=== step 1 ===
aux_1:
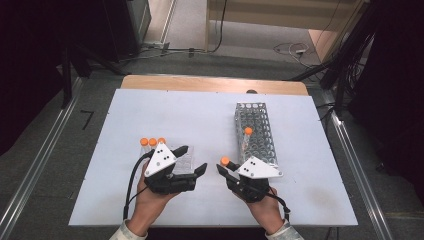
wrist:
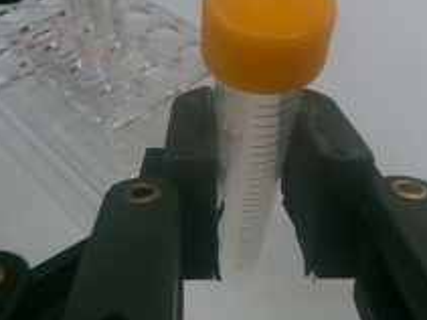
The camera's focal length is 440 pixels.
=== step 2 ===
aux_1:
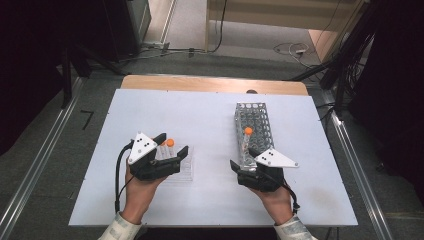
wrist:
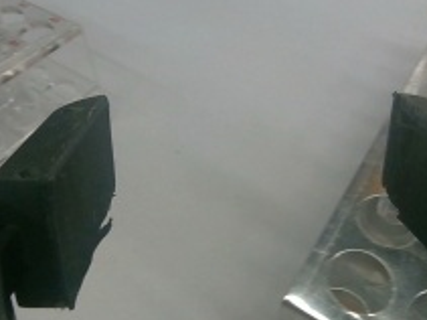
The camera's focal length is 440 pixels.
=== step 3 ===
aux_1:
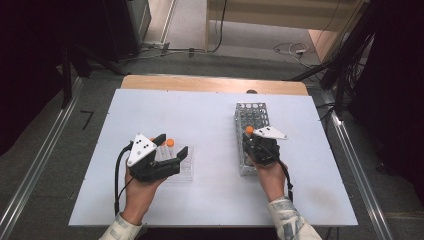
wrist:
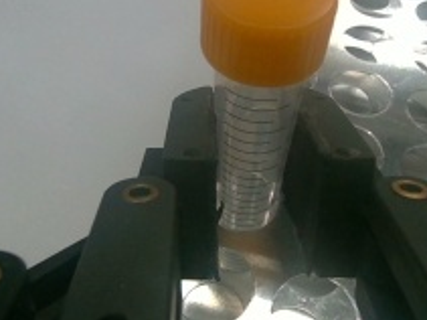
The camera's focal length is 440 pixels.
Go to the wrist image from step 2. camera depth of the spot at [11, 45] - 205mm
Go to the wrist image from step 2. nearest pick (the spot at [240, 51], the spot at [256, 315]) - The spot at [256, 315]
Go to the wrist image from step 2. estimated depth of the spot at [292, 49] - 308mm
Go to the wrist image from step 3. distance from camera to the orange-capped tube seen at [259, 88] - 61mm
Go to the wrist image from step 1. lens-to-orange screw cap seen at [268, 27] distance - 55mm
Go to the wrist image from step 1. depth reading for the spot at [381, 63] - 325mm
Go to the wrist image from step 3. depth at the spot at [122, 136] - 215mm
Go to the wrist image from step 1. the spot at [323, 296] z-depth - 212mm
